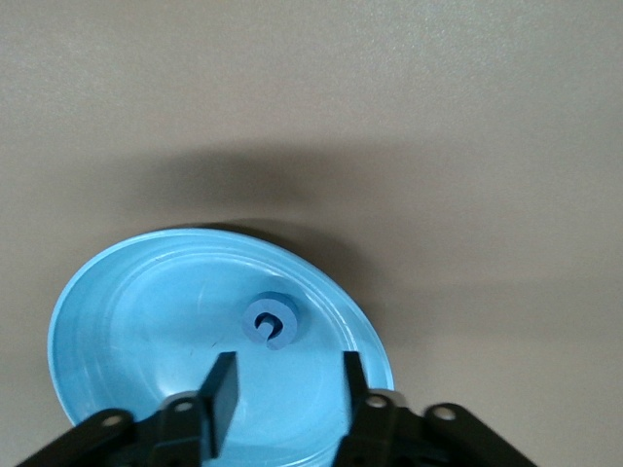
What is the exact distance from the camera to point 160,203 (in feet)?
0.663

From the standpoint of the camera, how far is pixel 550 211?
18.2cm

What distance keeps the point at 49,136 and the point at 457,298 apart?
0.233 m

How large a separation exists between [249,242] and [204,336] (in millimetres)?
76

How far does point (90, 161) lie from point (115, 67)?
0.051 meters

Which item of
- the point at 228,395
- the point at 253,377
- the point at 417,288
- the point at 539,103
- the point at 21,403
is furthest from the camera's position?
the point at 21,403

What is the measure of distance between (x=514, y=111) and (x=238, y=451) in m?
0.256

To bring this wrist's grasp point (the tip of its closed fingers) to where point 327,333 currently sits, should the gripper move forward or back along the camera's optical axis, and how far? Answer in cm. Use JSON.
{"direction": "forward", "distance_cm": 4.3}

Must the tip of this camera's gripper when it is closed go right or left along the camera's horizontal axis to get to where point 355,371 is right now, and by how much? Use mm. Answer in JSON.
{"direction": "right", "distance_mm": 26}

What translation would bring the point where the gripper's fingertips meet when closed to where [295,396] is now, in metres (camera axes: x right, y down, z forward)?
(0.000, 0.038, 0.063)

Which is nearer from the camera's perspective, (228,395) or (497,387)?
(228,395)

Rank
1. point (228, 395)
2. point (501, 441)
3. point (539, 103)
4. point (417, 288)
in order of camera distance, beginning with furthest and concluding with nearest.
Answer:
point (417, 288), point (539, 103), point (228, 395), point (501, 441)

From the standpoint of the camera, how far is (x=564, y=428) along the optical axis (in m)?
0.221

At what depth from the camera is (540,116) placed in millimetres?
169

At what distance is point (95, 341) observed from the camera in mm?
223

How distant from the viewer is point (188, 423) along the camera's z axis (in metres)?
0.107

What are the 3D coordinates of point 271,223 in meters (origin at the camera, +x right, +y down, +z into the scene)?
(-0.022, -0.006, 0.199)

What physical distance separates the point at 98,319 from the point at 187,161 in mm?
109

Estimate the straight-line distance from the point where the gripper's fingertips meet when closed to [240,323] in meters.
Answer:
0.059

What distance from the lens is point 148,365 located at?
0.231 meters

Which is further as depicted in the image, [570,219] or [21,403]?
[21,403]

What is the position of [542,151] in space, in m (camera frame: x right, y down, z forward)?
(0.106, -0.039, 0.173)

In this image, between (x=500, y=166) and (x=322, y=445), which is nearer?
(x=500, y=166)

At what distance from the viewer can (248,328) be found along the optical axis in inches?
8.14

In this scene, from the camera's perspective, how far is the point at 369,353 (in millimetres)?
197

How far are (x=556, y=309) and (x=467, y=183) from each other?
86 millimetres

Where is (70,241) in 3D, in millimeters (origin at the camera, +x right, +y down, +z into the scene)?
(-140, 4, 215)
